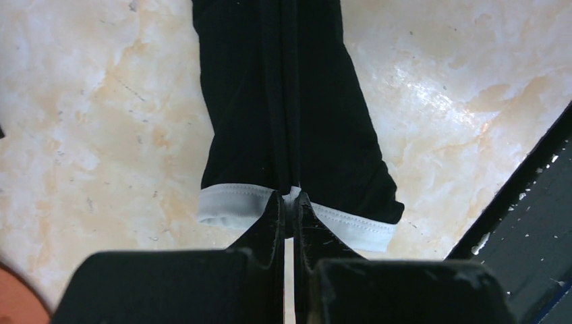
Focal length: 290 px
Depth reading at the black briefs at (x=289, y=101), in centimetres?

Approx. 16.1 centimetres.

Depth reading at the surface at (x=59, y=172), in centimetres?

Approx. 20.5 centimetres.

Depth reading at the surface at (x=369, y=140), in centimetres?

Approx. 18.3 centimetres.

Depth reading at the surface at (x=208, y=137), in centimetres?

Approx. 19.5 centimetres.

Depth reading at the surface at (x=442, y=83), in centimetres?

Approx. 18.2 centimetres.

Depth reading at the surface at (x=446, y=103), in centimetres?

Approx. 18.3 centimetres.

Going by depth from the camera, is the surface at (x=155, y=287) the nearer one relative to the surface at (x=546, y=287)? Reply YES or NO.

YES.

